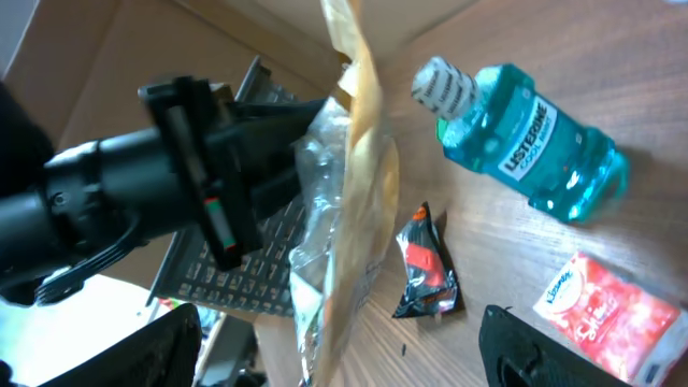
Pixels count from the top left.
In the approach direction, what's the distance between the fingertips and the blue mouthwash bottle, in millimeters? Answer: 168
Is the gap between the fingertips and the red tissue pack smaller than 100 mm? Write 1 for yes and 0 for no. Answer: 0
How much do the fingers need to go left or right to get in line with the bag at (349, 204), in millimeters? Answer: right: 3
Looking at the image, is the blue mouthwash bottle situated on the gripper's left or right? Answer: right
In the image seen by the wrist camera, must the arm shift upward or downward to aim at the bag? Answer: up
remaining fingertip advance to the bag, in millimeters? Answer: 49
